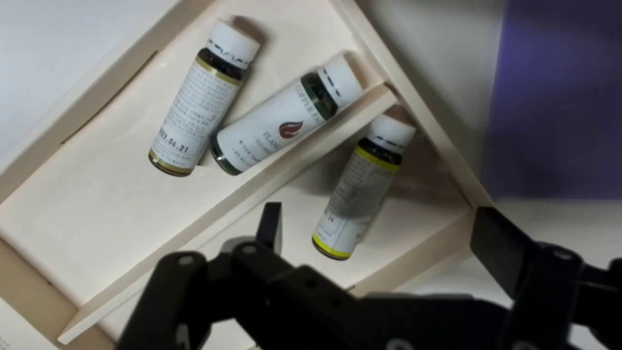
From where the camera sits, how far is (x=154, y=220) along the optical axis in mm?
211

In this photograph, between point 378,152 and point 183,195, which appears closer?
point 378,152

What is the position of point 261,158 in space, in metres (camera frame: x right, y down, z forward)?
(-0.025, -0.009, 0.177)

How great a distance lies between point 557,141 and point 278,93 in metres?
0.144

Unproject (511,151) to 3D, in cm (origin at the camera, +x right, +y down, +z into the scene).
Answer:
(10.4, -1.3, 18.6)

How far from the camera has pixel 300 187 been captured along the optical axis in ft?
0.649

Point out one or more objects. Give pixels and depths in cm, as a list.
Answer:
- lengthwise divider (233, 206): 19.1 cm
- purple mat (559, 102): 17.6 cm

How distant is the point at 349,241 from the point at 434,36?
0.357 ft

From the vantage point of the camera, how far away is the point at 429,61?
0.174 meters

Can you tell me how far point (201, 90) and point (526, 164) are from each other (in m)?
0.168

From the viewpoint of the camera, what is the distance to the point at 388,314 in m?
0.082

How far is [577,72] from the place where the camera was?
0.562 feet

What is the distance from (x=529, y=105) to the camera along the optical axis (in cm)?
17.8

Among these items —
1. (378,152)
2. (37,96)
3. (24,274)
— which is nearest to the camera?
(378,152)

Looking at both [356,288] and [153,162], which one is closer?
[153,162]

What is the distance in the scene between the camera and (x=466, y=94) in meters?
0.178

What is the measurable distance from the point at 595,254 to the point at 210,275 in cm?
21.4

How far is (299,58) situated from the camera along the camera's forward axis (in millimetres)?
175
